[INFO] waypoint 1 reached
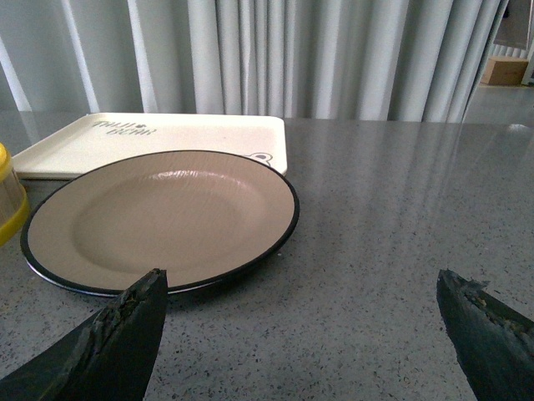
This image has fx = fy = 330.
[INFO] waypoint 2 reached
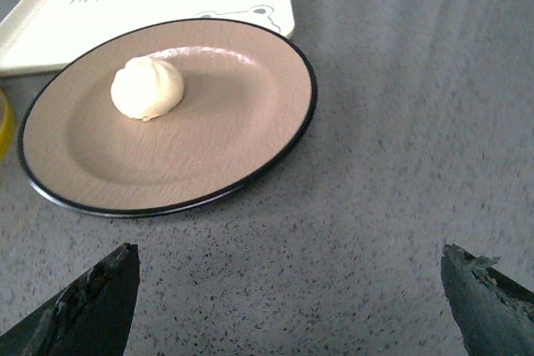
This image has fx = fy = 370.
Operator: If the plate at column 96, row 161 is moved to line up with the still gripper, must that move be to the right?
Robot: Yes.
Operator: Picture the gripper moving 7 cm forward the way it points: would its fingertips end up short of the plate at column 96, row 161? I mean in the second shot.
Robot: Yes.
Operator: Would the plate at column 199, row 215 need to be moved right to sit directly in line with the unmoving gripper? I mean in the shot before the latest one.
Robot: Yes.
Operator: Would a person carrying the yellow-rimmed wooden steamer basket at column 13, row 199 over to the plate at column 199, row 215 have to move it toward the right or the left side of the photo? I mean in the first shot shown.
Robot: right
